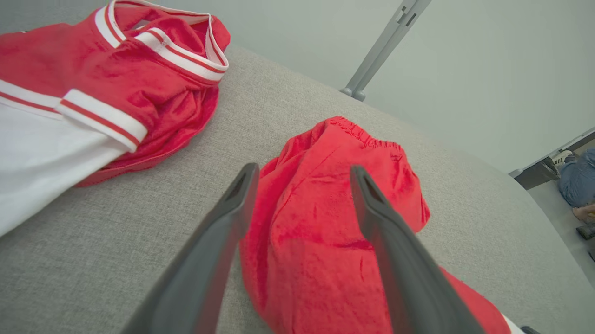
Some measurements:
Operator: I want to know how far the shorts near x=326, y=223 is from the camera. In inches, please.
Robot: 5.9 in
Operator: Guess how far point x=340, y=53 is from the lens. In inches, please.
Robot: 25.1 in
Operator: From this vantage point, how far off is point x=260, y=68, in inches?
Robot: 13.0 in
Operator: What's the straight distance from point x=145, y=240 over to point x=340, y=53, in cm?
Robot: 64.6 cm
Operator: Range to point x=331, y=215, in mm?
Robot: 153 mm
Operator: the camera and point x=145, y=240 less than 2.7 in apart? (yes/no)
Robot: no
